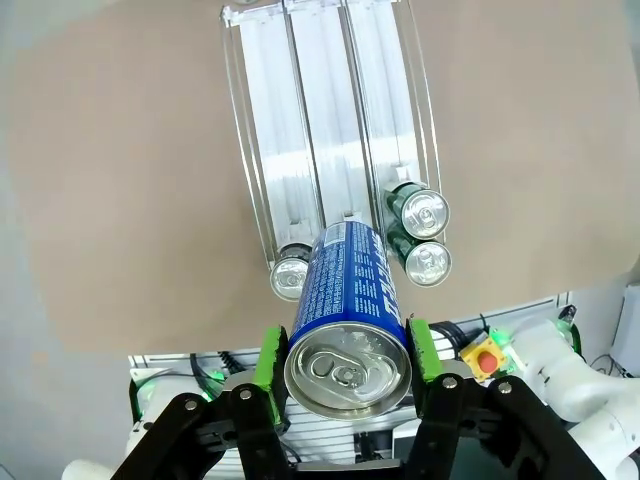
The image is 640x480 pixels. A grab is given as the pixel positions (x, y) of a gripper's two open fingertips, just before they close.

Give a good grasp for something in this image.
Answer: [[382, 244], [454, 230]]

